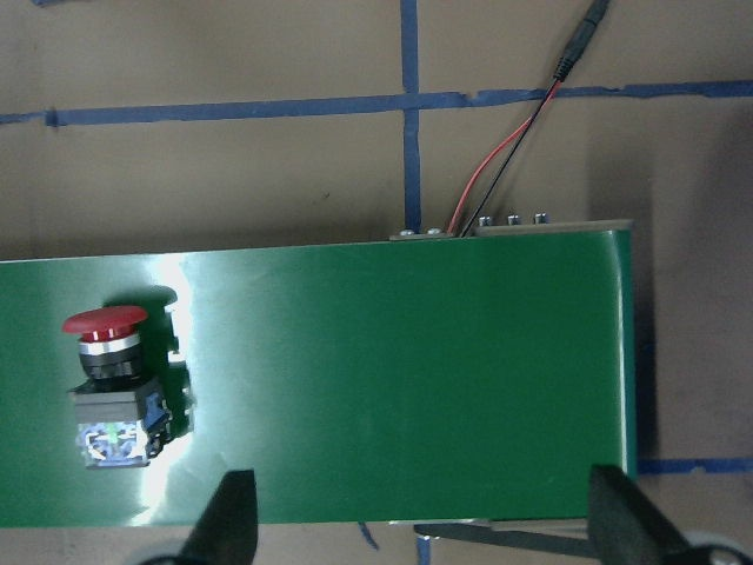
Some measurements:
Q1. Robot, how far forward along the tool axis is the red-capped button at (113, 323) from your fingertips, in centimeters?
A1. roughly 12.3 cm

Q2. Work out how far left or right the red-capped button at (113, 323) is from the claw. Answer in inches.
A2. left 5.8 in

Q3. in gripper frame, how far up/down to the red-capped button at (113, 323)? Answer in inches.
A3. up 0.9 in

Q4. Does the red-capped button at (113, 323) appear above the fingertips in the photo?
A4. yes

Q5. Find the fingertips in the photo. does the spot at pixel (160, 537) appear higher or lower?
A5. lower

